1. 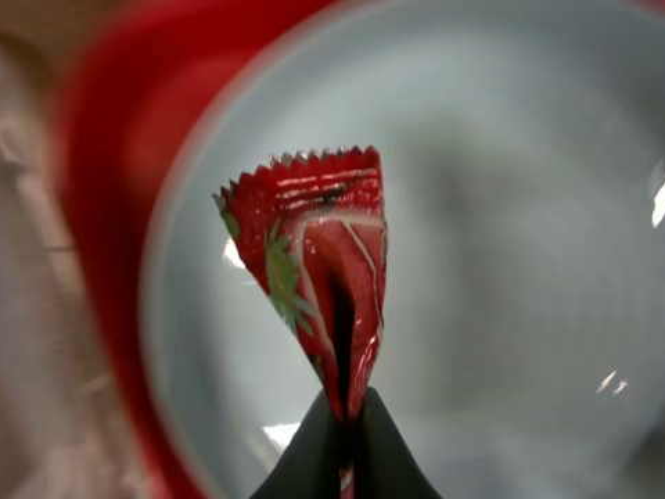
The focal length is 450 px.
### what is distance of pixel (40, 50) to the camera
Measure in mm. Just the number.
121

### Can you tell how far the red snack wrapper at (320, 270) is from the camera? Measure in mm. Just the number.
80

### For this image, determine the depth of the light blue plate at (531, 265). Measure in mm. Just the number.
129

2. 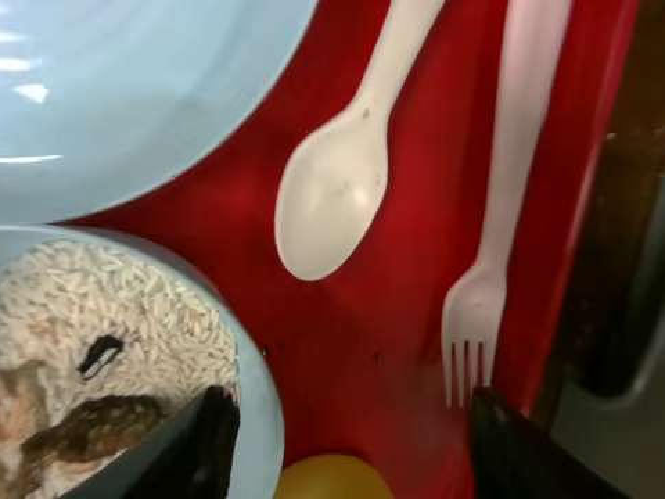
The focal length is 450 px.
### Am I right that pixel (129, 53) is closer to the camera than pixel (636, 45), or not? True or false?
True

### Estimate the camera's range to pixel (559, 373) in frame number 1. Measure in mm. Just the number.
136

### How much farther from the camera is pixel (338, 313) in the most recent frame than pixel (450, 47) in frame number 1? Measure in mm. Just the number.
42

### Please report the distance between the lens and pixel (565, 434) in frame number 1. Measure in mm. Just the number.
141

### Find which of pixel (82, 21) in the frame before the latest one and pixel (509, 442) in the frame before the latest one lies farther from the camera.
pixel (509, 442) in the frame before the latest one

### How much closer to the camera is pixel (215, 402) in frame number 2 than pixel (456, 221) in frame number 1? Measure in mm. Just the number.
42

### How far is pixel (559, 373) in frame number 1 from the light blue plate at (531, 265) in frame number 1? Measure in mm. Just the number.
37

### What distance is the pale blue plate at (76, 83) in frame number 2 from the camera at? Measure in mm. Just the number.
124

